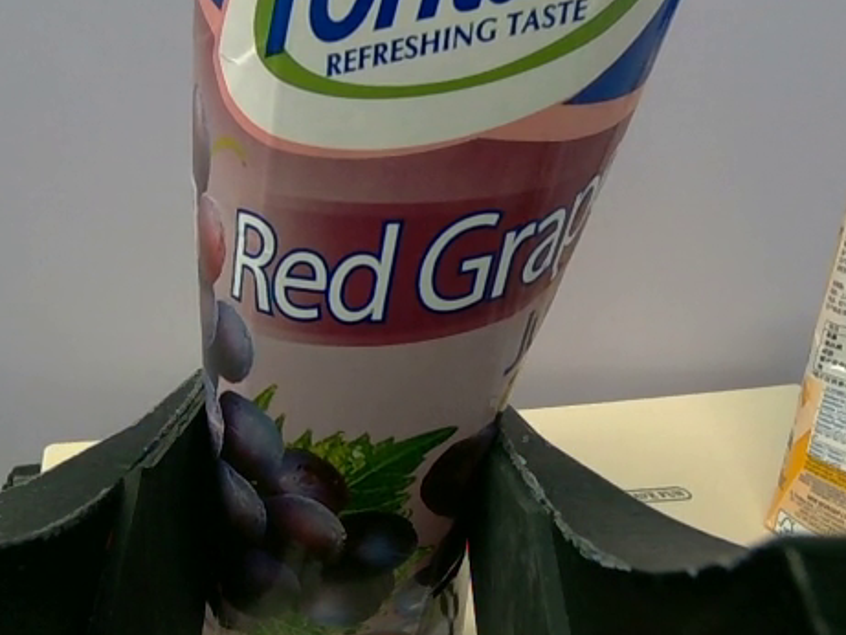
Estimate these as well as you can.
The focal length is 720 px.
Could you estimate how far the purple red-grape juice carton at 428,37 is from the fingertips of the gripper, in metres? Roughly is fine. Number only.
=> 0.09
